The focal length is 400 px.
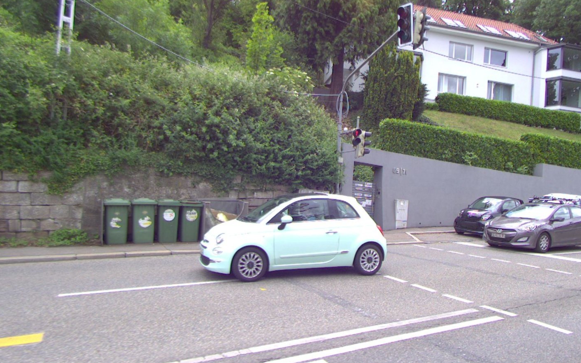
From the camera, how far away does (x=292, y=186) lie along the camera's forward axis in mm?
12700

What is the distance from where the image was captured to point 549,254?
10.3 meters

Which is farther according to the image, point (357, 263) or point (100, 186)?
point (100, 186)

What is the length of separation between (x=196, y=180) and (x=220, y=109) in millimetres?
2015

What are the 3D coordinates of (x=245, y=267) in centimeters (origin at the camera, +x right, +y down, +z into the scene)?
(-74, 139, 673)

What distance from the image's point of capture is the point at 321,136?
14.8 metres

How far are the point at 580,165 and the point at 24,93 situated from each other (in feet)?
85.9

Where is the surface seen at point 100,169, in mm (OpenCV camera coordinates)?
(-4718, -285, 10338)

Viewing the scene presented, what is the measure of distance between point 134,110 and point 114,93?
1156 mm

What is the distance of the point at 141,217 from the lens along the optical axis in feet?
32.8

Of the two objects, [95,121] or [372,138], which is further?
[372,138]

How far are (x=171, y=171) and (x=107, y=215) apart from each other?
2.08 m

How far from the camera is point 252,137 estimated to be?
40.3 ft

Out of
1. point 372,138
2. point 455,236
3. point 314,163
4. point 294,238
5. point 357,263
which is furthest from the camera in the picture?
point 372,138

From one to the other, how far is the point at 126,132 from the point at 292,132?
15.9 ft

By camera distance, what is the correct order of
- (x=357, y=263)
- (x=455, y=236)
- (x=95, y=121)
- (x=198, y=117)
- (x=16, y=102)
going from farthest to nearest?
(x=455, y=236) → (x=198, y=117) → (x=95, y=121) → (x=16, y=102) → (x=357, y=263)

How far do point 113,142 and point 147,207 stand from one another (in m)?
1.90

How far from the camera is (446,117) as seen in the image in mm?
28690

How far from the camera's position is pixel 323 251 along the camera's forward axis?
7.18 meters

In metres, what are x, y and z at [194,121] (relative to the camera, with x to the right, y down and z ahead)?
(-2.65, -1.61, 11.53)

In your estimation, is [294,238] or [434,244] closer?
[294,238]

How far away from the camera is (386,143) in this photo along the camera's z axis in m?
17.4

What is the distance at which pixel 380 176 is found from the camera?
1657cm
